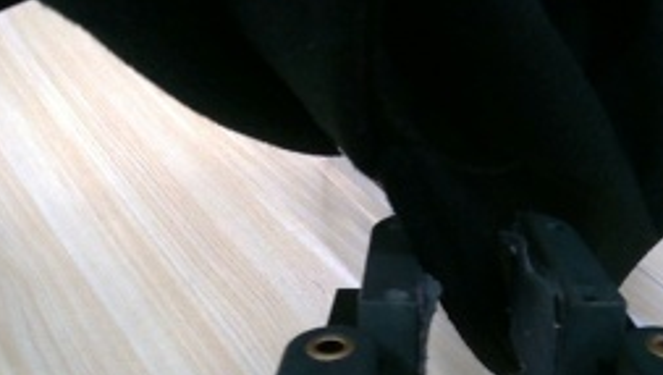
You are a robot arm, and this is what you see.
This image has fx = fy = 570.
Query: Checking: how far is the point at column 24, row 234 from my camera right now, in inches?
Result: 11.2 in
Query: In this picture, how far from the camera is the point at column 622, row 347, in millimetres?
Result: 67 mm
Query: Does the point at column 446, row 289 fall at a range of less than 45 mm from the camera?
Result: no
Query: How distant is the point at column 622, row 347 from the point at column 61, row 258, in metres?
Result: 0.259 m
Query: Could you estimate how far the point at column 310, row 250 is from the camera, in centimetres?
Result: 25.7 cm
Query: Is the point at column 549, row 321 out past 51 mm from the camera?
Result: yes
